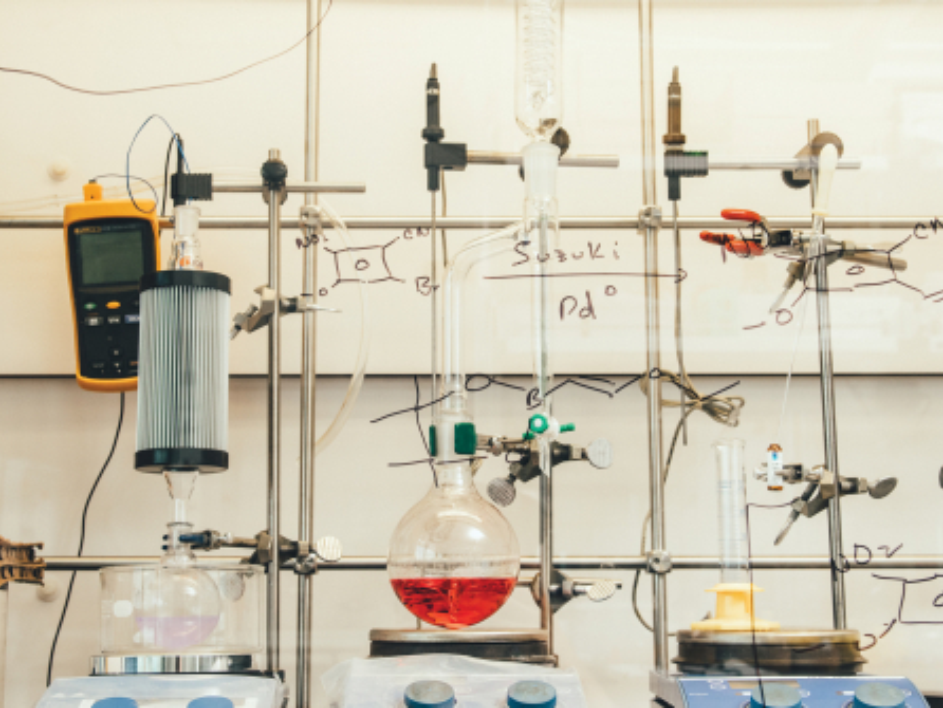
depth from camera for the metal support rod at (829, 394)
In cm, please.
~112.3 cm
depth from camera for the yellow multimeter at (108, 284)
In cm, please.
~115.8 cm
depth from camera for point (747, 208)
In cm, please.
~113.8 cm
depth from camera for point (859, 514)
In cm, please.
~111.1 cm
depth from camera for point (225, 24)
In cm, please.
~125.5 cm
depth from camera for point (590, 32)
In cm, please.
~115.2 cm
